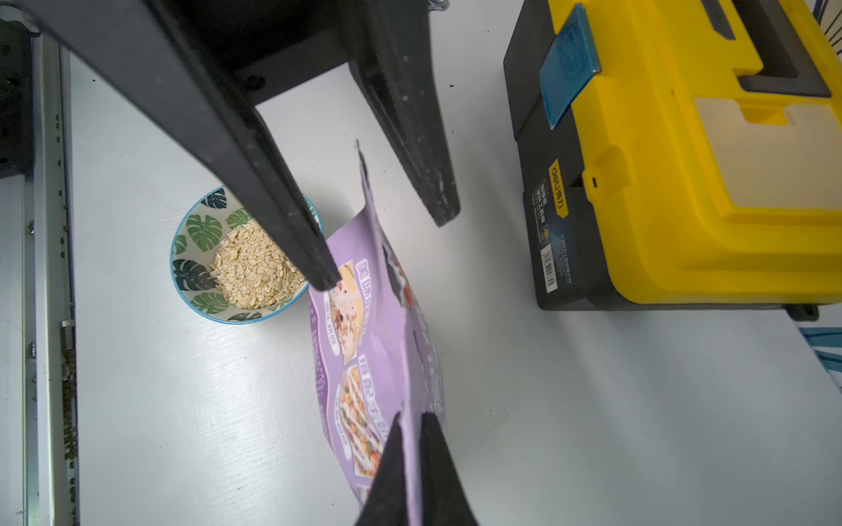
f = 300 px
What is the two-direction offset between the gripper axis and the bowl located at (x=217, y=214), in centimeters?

Left: 18.2 centimeters and up: 0.1 centimeters.

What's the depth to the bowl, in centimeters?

27.1 centimeters.

